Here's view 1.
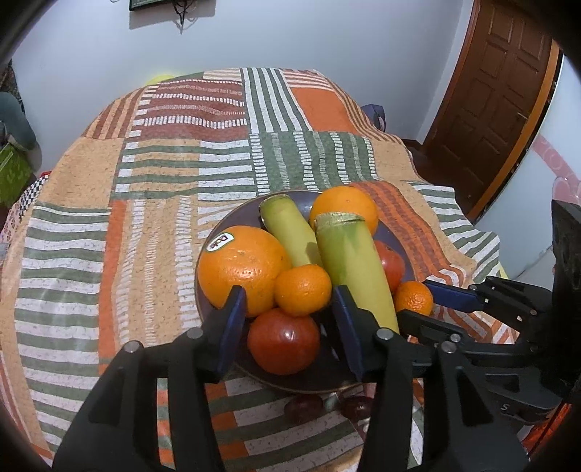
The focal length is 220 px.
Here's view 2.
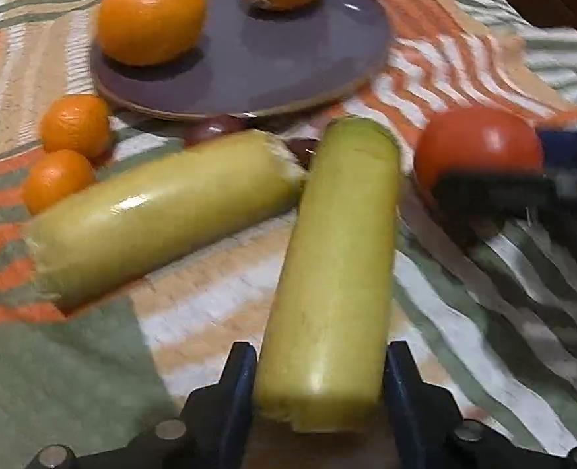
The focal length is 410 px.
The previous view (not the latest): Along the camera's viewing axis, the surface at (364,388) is 13.0 cm out.
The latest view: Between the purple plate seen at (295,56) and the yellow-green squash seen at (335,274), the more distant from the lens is the purple plate.
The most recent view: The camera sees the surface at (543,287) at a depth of 14.4 cm.
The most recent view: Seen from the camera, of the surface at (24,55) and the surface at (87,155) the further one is the surface at (24,55).
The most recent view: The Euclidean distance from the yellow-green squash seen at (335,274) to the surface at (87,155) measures 13.2 cm.
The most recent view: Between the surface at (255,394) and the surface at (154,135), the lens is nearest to the surface at (255,394).
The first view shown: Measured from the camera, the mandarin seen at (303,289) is 12.0 cm away.
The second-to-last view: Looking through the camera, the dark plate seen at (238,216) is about 21.1 cm away.
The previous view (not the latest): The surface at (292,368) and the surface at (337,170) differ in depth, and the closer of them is the surface at (292,368).
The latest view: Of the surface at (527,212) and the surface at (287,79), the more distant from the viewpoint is the surface at (287,79).
